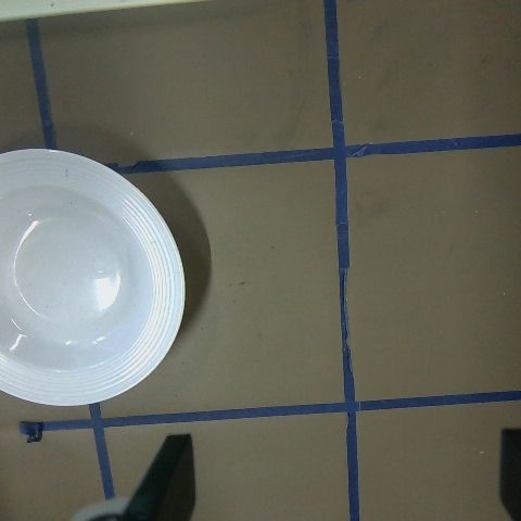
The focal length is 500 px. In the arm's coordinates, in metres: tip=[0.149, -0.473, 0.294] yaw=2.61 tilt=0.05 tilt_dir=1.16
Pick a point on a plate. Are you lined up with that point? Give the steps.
Plate: at (71, 293)
Where the gripper would land: (318, 273)
Offset right in the picture ≈ -0.223 m
Offset up in the picture ≈ -0.012 m
Picture right, in the arm's axes = (cos(yaw), sin(yaw)) = (cos(2.61), sin(2.61)) = (-0.862, 0.507)
Picture up, in the arm's axes = (-sin(yaw), cos(yaw)) = (-0.507, -0.862)
Move = offset right * picture right + offset up * picture up = -0.223 * (-0.862, 0.507) + (-0.012) * (-0.507, -0.862) = (0.198, -0.103) m
Goal = tip + move = (0.149, -0.473) + (0.198, -0.103) = (0.347, -0.576) m
Distance to move = sqrt(0.198^2 + (-0.103)^2) = 0.223 m
Lined up (within 0.02 m)? 0.223 >= 0.02, so no
